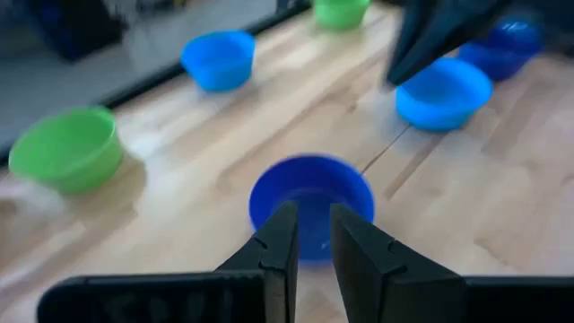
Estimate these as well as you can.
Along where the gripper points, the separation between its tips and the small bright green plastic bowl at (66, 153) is 274 mm.
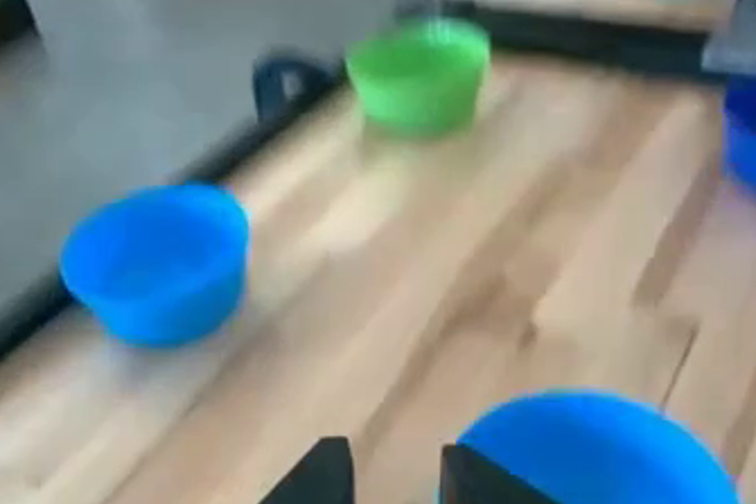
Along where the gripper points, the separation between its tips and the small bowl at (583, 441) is 204 mm.
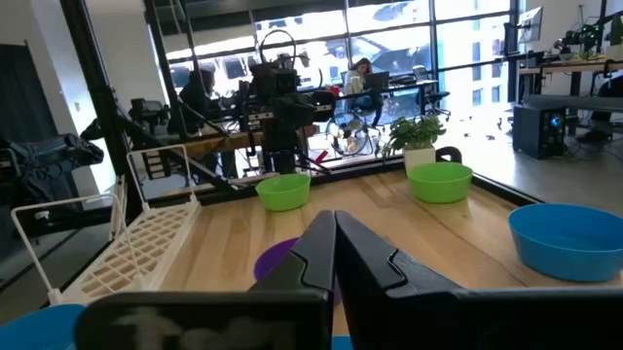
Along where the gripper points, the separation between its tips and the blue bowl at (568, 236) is 253 mm.
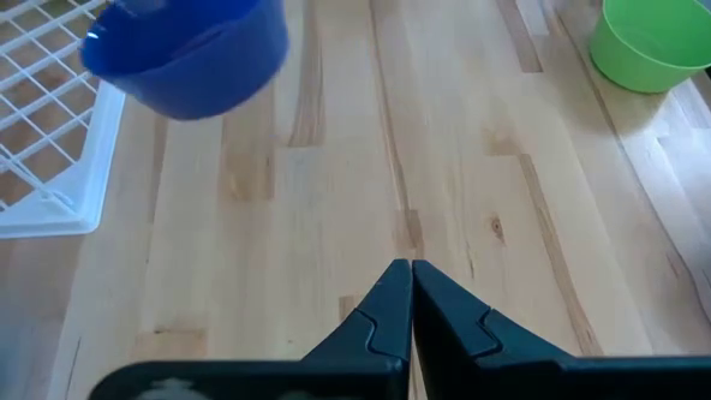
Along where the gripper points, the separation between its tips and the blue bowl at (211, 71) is 103 mm.
